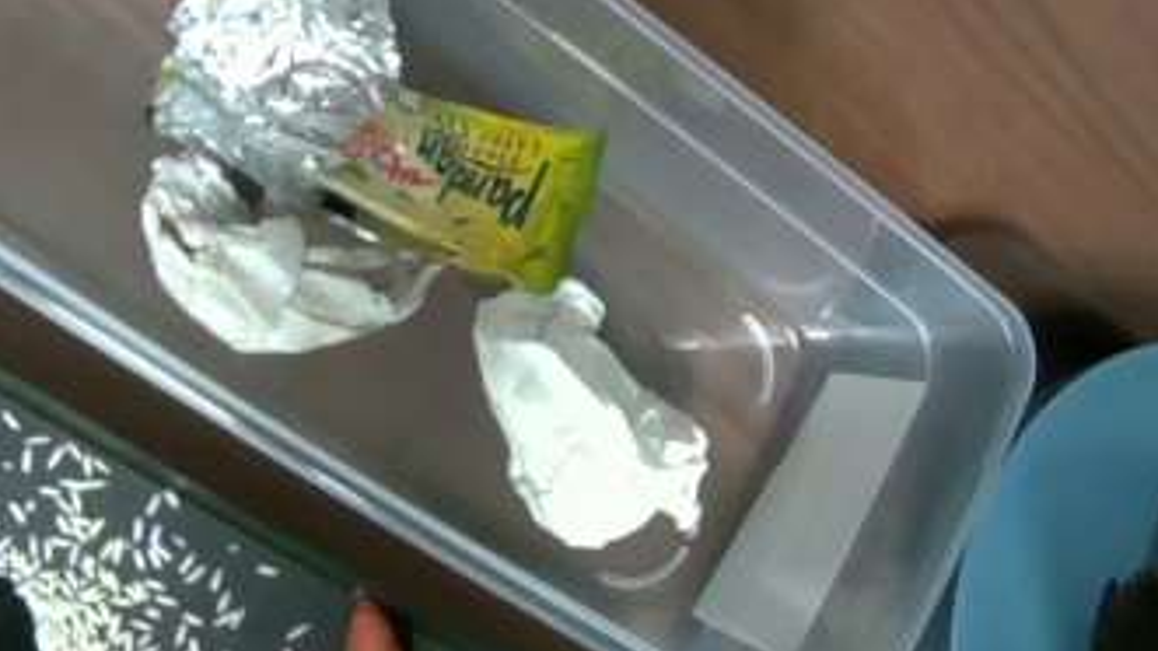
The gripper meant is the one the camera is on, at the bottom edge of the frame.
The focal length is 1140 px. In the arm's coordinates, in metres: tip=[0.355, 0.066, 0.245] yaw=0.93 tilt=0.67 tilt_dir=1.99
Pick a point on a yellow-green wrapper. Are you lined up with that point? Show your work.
Yellow-green wrapper: pixel (470, 176)
Spot straight below the gripper: (251, 446)
Offset right in the picture ≈ 0.056 m
Offset up in the picture ≈ 0.075 m
Picture right, in the arm's axes = (cos(yaw), sin(yaw)) = (cos(0.93), sin(0.93)) = (0.598, 0.802)
Picture up, in the arm's axes = (-sin(yaw), cos(yaw)) = (-0.802, 0.598)
Move = offset right × picture right + offset up × picture up = 0.056 × (0.598, 0.802) + 0.075 × (-0.802, 0.598) = (-0.027, 0.090) m
Target = tip + move = (0.355, 0.066) + (-0.027, 0.090) = (0.328, 0.156) m
Distance to move = √((-0.027)² + 0.090²) = 0.094 m
Lined up (within 0.02 m)? 0.094 ≥ 0.02, so no
